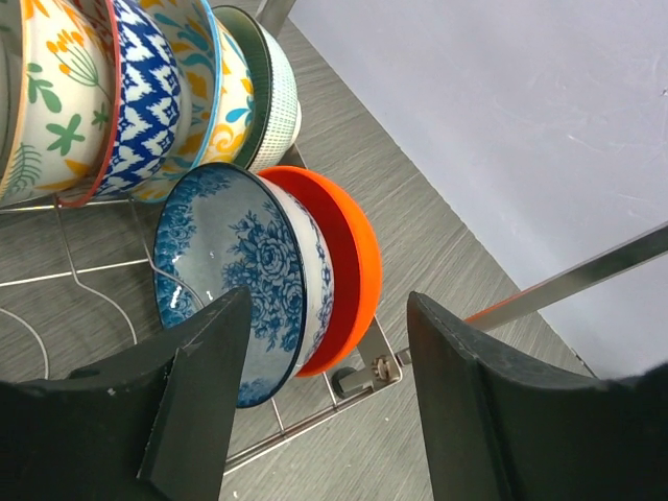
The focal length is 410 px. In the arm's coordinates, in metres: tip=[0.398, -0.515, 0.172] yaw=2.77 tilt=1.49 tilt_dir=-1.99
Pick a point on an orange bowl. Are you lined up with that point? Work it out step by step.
Orange bowl: at (341, 219)
Going straight down, the gripper lands at: (300, 321)
Gap right in the image ≈ 0.016 m
Gap up in the image ≈ 0.055 m
Image right, in the arm's axes = (cos(yaw), sin(yaw)) = (cos(2.77), sin(2.77)) = (-0.932, 0.363)
Image up, in the arm's axes = (-sin(yaw), cos(yaw)) = (-0.363, -0.932)
Move = gap right × image right + gap up × image up = 0.016 × (-0.932, 0.363) + 0.055 × (-0.363, -0.932) = (-0.035, -0.045) m
New position = tip + move = (0.398, -0.515) + (-0.035, -0.045) = (0.363, -0.560) m
Distance to move = √((-0.035)² + (-0.045)²) = 0.057 m
Lined up (within 0.02 m)? 0.057 ≥ 0.02, so no
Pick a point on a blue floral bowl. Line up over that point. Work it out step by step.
Blue floral bowl: at (225, 235)
Going straight down, the gripper lands at: (300, 321)
Gap right in the image ≈ -0.025 m
Gap up in the image ≈ 0.069 m
Image right, in the arm's axes = (cos(yaw), sin(yaw)) = (cos(2.77), sin(2.77)) = (-0.932, 0.363)
Image up, in the arm's axes = (-sin(yaw), cos(yaw)) = (-0.363, -0.932)
Move = gap right × image right + gap up × image up = -0.025 × (-0.932, 0.363) + 0.069 × (-0.363, -0.932) = (-0.002, -0.073) m
New position = tip + move = (0.398, -0.515) + (-0.002, -0.073) = (0.396, -0.588) m
Distance to move = √((-0.002)² + (-0.073)²) = 0.073 m
Lined up already (within 0.02 m)? 0.073 ≥ 0.02, so no
